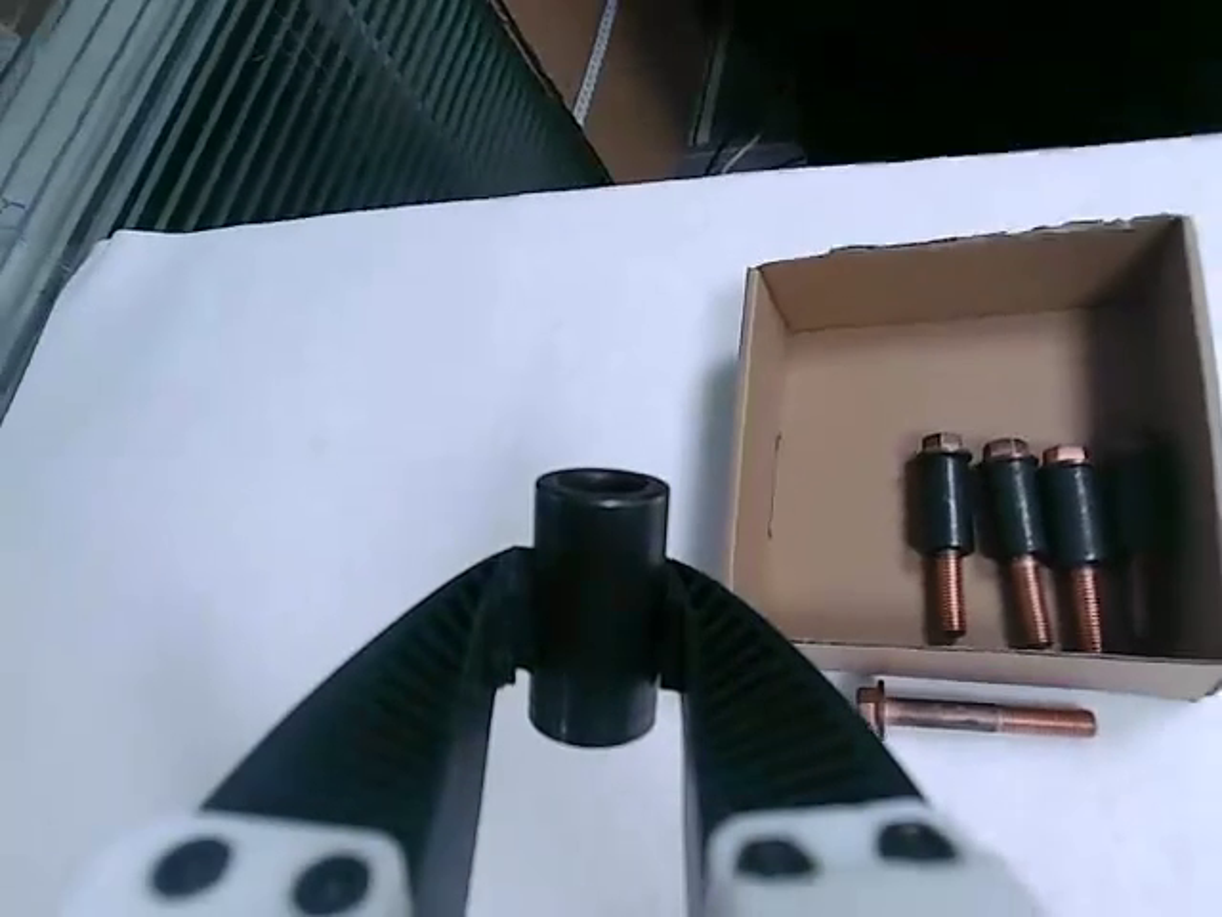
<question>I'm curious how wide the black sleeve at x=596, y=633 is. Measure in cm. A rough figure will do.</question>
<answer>approx. 2 centimeters</answer>
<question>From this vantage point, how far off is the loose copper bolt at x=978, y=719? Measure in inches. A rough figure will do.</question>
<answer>approx. 11 inches</answer>
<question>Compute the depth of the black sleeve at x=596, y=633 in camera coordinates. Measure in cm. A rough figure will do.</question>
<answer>approx. 13 centimeters</answer>
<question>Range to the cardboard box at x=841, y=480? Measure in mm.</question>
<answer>approx. 341 millimeters</answer>
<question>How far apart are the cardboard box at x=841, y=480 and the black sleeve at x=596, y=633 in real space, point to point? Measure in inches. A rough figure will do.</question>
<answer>approx. 9 inches</answer>
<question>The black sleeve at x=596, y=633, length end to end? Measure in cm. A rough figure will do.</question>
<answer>approx. 4 centimeters</answer>
